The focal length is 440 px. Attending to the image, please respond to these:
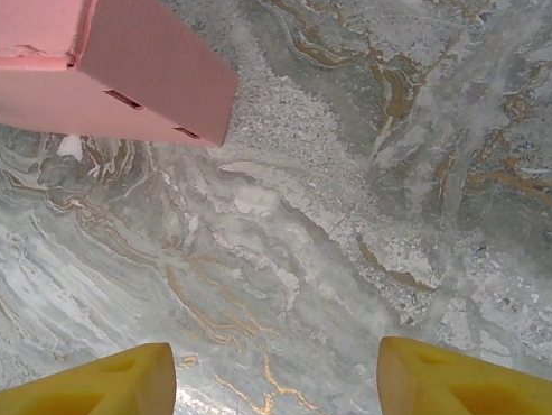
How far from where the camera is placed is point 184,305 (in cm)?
23.0

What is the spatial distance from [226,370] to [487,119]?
0.17m

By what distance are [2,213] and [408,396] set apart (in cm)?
29.6

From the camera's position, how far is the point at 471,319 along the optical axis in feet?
0.59

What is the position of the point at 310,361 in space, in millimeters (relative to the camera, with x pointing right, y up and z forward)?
(16, -71, 203)

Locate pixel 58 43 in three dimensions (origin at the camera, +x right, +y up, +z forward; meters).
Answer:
(-0.071, 0.054, 0.140)

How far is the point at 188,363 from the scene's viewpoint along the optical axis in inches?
8.87

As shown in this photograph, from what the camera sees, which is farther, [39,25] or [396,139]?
[396,139]

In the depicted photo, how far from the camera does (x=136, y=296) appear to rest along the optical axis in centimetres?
24.2

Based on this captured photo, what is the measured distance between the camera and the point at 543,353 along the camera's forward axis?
0.17m

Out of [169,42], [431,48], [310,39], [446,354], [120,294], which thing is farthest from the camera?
[120,294]

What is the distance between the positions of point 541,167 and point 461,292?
60mm

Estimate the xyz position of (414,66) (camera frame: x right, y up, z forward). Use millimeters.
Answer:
(64, 65, 201)

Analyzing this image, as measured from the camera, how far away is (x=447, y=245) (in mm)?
187

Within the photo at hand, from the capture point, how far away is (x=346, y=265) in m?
0.20

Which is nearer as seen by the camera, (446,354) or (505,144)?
(446,354)

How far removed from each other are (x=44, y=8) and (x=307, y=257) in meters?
0.15

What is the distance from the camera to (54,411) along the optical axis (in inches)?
2.85

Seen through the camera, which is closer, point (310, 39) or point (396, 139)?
point (396, 139)

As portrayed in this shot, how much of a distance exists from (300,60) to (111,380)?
0.19 metres

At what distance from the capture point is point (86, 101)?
181 mm

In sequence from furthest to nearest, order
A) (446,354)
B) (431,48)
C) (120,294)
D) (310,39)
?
(120,294) > (310,39) > (431,48) > (446,354)

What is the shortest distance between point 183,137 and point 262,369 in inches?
4.76
